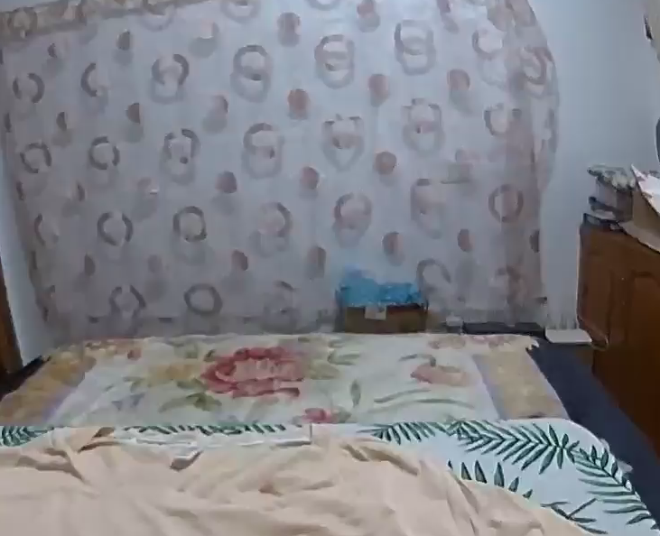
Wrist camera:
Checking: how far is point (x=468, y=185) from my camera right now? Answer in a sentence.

The depth of point (x=468, y=185) is 213.5 centimetres.

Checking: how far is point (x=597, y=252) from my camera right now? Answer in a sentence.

The depth of point (x=597, y=252) is 205.3 centimetres.

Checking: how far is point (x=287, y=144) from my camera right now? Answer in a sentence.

The depth of point (x=287, y=144) is 213.1 centimetres.

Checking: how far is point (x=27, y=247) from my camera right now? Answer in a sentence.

The depth of point (x=27, y=247) is 216.9 centimetres.

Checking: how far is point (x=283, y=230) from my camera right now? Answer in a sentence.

The depth of point (x=283, y=230) is 218.0 centimetres.

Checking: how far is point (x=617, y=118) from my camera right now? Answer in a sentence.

The depth of point (x=617, y=118) is 209.6 centimetres.

